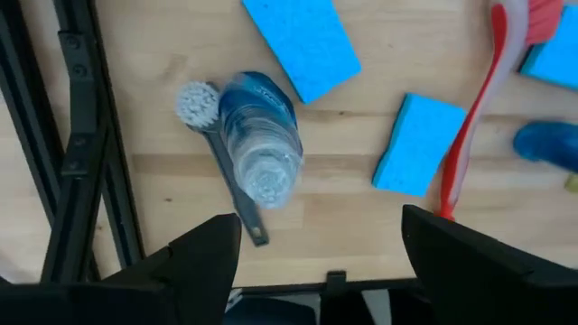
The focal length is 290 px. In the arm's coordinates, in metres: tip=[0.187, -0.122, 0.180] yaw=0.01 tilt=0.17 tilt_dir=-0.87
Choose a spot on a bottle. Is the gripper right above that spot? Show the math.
Bottle: pixel (256, 106)
Spot straight below the gripper: (301, 161)
Offset right in the image ≈ -0.022 m
Offset up in the image ≈ 0.016 m
Image right, in the arm's axes = (cos(yaw), sin(yaw)) = (cos(0.01), sin(0.01)) = (1.000, 0.010)
Image up, in the arm's axes = (-sin(yaw), cos(yaw)) = (-0.010, 1.000)
Move = offset right × image right + offset up × image up = -0.022 × (1.000, 0.010) + 0.016 × (-0.010, 1.000) = (-0.022, 0.016) m
Target = tip + move = (0.187, -0.122) + (-0.022, 0.016) = (0.165, -0.106) m
Length of the move = √((-0.022)² + 0.016²) = 0.027 m
Lined up (within 0.02 m)? 0.027 ≥ 0.02, so no
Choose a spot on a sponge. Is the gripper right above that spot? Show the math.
Sponge: pixel (430, 118)
Spot straight below the gripper: (301, 161)
Offset right in the image ≈ 0.149 m
Offset up in the image ≈ -0.025 m, after correcting for the viewing angle (in raw pixels, the point is above the landing spot)
Image right, in the arm's axes = (cos(yaw), sin(yaw)) = (cos(0.01), sin(0.01)) = (1.000, 0.010)
Image up, in the arm's axes = (-sin(yaw), cos(yaw)) = (-0.010, 1.000)
Move = offset right × image right + offset up × image up = 0.149 × (1.000, 0.010) + (-0.025) × (-0.010, 1.000) = (0.149, -0.024) m
Target = tip + move = (0.187, -0.122) + (0.149, -0.024) = (0.336, -0.146) m
Length of the move = √(0.149² + (-0.024)²) = 0.151 m
Lined up (within 0.02 m)? 0.151 ≥ 0.02, so no
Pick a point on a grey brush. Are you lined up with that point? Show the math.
Grey brush: pixel (197, 98)
Spot straight below the gripper: (301, 161)
Offset right in the image ≈ -0.071 m
Offset up in the image ≈ 0.007 m
Image right, in the arm's axes = (cos(yaw), sin(yaw)) = (cos(0.01), sin(0.01)) = (1.000, 0.010)
Image up, in the arm's axes = (-sin(yaw), cos(yaw)) = (-0.010, 1.000)
Move = offset right × image right + offset up × image up = -0.071 × (1.000, 0.010) + 0.007 × (-0.010, 1.000) = (-0.071, 0.006) m
Target = tip + move = (0.187, -0.122) + (-0.071, 0.006) = (0.116, -0.116) m
Length of the move = √((-0.071)² + 0.006²) = 0.071 m
Lined up (within 0.02 m)? 0.071 ≥ 0.02, so no
